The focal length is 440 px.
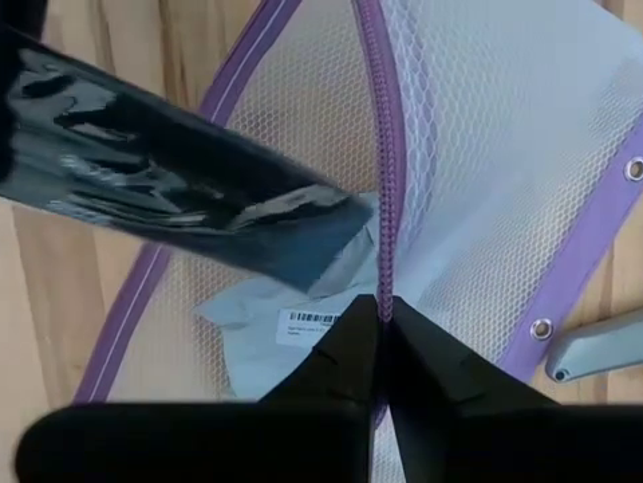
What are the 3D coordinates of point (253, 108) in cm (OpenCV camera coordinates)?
(-3.7, -7.4, 24.1)

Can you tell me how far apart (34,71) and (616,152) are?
274 mm

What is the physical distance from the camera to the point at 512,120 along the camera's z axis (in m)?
0.235

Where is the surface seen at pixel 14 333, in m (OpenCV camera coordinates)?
(-0.184, 0.055, 0.265)

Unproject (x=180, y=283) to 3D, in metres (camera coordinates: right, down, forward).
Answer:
(-0.081, 0.024, 0.251)

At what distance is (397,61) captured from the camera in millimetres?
233

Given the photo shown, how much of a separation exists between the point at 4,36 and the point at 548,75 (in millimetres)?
241

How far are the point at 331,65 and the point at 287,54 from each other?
0.98 inches

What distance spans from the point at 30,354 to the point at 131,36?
196 millimetres

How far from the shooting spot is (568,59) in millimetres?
231

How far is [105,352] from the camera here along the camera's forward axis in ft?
0.866

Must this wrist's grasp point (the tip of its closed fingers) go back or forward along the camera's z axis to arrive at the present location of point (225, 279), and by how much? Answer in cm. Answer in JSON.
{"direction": "forward", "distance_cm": 13.8}

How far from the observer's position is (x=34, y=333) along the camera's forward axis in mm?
264

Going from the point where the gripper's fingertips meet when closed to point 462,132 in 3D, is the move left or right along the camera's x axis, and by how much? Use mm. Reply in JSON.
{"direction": "right", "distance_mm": 63}

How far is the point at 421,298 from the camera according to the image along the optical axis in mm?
248

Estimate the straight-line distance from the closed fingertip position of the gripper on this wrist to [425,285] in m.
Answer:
0.146

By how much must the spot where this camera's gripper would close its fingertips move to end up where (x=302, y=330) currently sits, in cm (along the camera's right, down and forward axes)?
(-2.6, 3.1, 13.3)

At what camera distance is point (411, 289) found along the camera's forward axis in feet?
0.811

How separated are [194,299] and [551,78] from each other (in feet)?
0.773

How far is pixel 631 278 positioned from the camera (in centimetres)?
25.6

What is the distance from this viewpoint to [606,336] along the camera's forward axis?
0.244m

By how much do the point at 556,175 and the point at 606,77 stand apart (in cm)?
6.0
